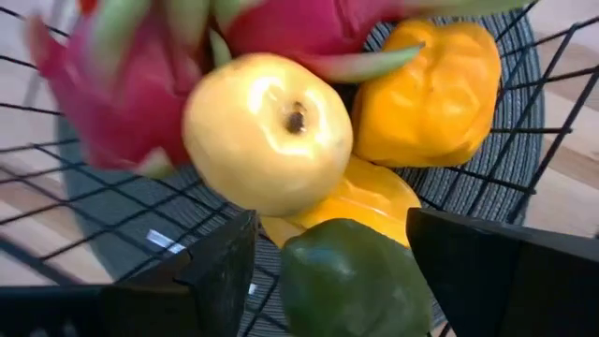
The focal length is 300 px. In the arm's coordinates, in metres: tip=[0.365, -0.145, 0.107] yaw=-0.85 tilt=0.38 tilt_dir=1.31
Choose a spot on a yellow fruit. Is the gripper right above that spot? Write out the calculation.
Yellow fruit: pixel (267, 131)
Spot straight below the gripper: (345, 203)
Error right in the picture: about -0.028 m
Error up in the picture: about 0.034 m
Picture right, in the arm's axes = (cos(yaw), sin(yaw)) = (cos(-0.85), sin(-0.85)) = (0.660, -0.751)
Picture up, in the arm's axes = (-sin(yaw), cos(yaw)) = (0.751, 0.660)
Move = error right * picture right + error up * picture up = -0.028 * (0.660, -0.751) + 0.034 * (0.751, 0.660) = (0.007, 0.043) m
New position = tip + move = (0.365, -0.145) + (0.007, 0.043) = (0.372, -0.102) m
Length of the move = sqrt(0.007^2 + 0.043^2) = 0.044 m
Lined up (within 0.02 m)? 0.044 >= 0.02, so no
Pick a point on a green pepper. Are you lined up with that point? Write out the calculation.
Green pepper: pixel (356, 280)
Spot straight below the gripper: (345, 203)
Error right in the picture: about 0.007 m
Error up in the picture: about -0.022 m
Picture right, in the arm's axes = (cos(yaw), sin(yaw)) = (cos(-0.85), sin(-0.85)) = (0.660, -0.751)
Picture up, in the arm's axes = (-sin(yaw), cos(yaw)) = (0.751, 0.660)
Move = error right * picture right + error up * picture up = 0.007 * (0.660, -0.751) + (-0.022) * (0.751, 0.660) = (-0.012, -0.020) m
New position = tip + move = (0.365, -0.145) + (-0.012, -0.020) = (0.353, -0.165) m
Length of the move = sqrt((-0.012)^2 + (-0.020)^2) = 0.023 m
Lined up (within 0.02 m)? 0.023 >= 0.02, so no
